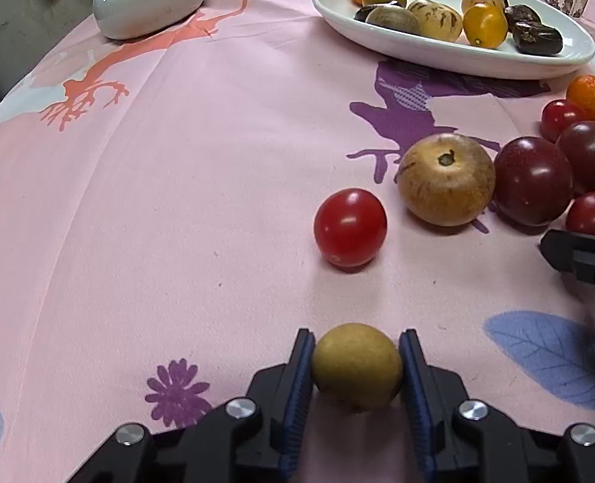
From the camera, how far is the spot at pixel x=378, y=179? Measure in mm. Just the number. 172
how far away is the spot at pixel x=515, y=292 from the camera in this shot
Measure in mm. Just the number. 128
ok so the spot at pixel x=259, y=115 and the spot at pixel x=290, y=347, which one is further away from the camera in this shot spot at pixel x=259, y=115
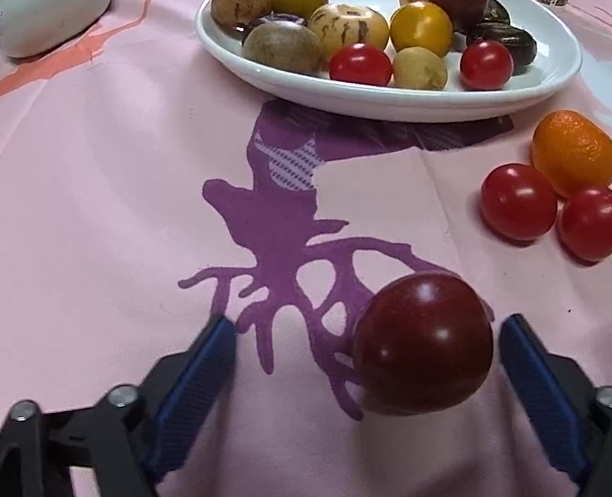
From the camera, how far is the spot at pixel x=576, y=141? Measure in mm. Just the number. 133
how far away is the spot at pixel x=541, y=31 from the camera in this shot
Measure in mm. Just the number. 212
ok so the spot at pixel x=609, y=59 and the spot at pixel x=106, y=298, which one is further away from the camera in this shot spot at pixel x=609, y=59
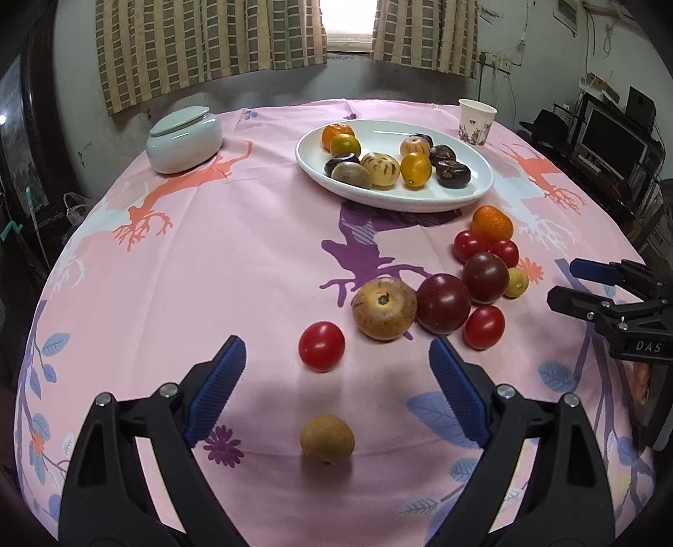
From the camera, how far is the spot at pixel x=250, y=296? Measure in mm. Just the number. 188
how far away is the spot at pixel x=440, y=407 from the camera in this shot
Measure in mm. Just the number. 134
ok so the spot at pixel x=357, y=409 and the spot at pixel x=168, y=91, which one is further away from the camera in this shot spot at pixel x=168, y=91
